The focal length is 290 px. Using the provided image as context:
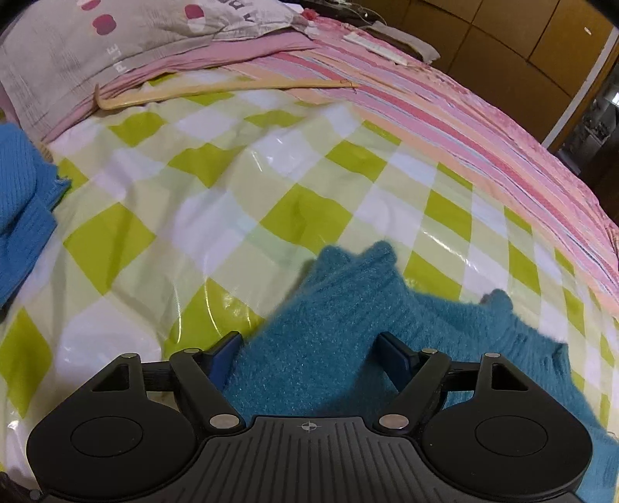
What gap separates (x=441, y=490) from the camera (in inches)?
1.41

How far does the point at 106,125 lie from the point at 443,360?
0.347m

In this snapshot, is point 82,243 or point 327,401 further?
point 82,243

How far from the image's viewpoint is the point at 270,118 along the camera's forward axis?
0.294 meters

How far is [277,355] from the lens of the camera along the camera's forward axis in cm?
12.1

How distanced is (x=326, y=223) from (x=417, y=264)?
8.0 cm

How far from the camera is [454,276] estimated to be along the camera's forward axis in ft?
0.734

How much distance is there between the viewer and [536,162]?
0.527 meters

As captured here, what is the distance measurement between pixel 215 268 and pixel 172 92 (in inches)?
10.72

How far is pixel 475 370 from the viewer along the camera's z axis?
3.02 inches

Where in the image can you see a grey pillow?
[135, 35]

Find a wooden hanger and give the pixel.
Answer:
[216,86]

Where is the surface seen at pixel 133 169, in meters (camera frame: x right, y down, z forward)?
(-0.149, -0.081, 0.201)

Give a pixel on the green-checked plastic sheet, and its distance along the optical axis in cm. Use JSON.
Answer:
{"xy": [217, 201], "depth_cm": 19.1}

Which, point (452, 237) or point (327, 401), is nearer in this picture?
point (327, 401)

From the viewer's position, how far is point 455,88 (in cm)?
68.3

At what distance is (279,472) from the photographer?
0.043 metres

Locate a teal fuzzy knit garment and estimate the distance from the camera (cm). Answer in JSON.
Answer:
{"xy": [348, 309], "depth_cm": 13.6}

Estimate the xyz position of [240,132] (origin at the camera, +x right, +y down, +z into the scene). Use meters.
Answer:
(-0.070, -0.135, 0.264)

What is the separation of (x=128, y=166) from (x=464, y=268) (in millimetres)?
309

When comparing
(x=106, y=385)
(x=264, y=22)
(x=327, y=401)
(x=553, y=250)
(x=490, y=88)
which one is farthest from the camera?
(x=490, y=88)
